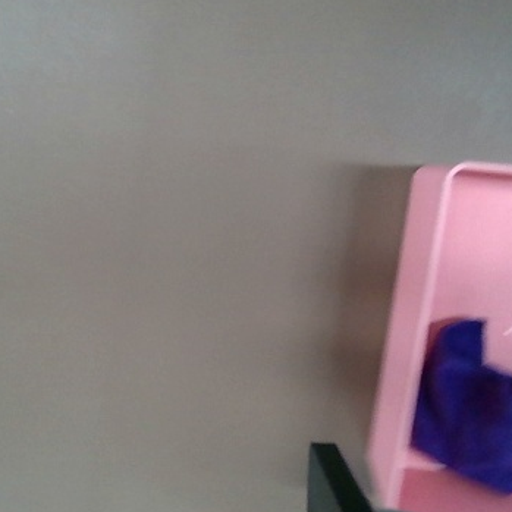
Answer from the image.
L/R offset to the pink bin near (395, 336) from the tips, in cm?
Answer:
right: 20.6 cm
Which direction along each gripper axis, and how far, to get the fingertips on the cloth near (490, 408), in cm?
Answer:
right: 28.2 cm, down: 11.9 cm and forward: 31.7 cm
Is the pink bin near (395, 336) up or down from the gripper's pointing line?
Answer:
down
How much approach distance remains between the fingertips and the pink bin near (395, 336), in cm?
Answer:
34.7 cm
